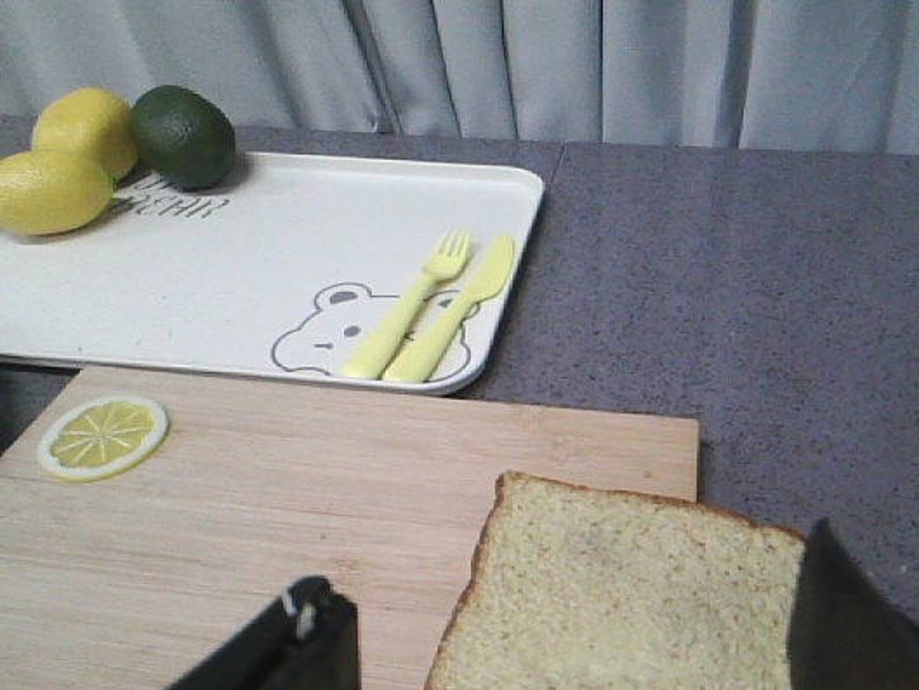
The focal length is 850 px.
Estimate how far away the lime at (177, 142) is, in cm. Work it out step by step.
Actual size ≈ 6.1 cm
Edges: (158, 172), (206, 101)
Apparent size = sqrt((206 - 158)^2 + (172 - 101)^2) = 86 px
Distance = focal length * actual size / apparent size = 850 * 6.1 / 86 = 60.3 cm
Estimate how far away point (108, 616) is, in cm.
34.6
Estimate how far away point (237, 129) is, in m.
0.745
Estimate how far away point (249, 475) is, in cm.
40.5
